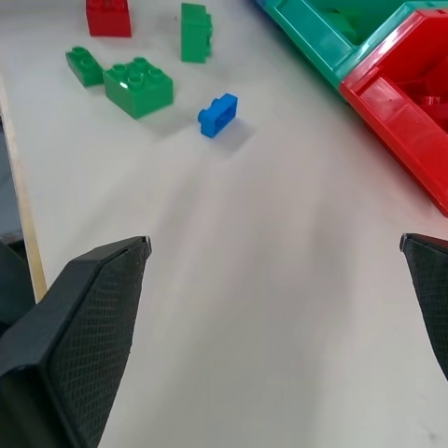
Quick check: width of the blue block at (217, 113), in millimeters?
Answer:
approx. 16 millimeters
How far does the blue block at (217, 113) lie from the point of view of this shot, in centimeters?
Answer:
approx. 23.2 centimeters
